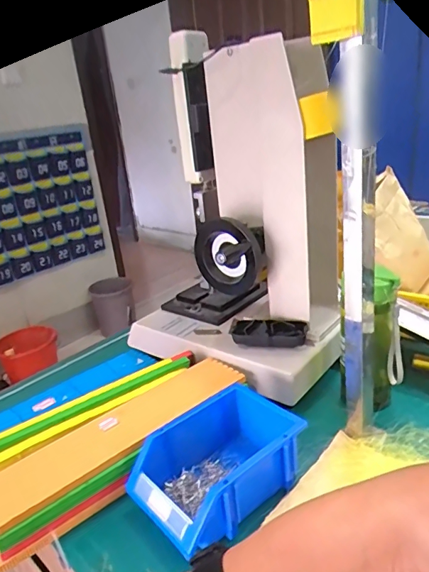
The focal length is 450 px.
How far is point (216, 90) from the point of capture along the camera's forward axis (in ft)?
2.29

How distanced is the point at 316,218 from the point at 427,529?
1.721 ft

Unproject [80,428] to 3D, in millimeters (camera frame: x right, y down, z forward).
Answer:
(-177, 188, 596)

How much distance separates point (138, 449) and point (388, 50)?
1231 millimetres

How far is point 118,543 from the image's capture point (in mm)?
498

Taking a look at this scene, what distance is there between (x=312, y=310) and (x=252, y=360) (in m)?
0.13

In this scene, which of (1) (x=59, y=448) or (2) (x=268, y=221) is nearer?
(1) (x=59, y=448)

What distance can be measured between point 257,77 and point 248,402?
44.0 centimetres

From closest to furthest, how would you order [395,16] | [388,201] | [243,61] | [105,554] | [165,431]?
1. [105,554]
2. [165,431]
3. [243,61]
4. [388,201]
5. [395,16]

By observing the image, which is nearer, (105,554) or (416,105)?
(105,554)

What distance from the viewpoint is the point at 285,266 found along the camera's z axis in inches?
27.96

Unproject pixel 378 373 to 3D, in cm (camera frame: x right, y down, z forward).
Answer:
(23.2, 12.4, 63.6)

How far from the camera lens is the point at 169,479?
0.56 metres

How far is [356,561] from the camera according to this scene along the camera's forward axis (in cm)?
20.2

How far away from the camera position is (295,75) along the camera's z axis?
701 mm

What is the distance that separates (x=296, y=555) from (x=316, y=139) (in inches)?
20.89

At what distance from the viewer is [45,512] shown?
0.48 metres

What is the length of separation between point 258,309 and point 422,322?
0.912ft

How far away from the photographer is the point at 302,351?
66.5cm

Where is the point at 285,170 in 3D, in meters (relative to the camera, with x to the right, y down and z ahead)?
(0.101, -0.163, 0.636)

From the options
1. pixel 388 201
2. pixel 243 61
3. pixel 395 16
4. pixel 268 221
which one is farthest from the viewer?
pixel 395 16

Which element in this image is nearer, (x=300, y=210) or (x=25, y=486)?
(x=25, y=486)

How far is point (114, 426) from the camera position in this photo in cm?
59.0
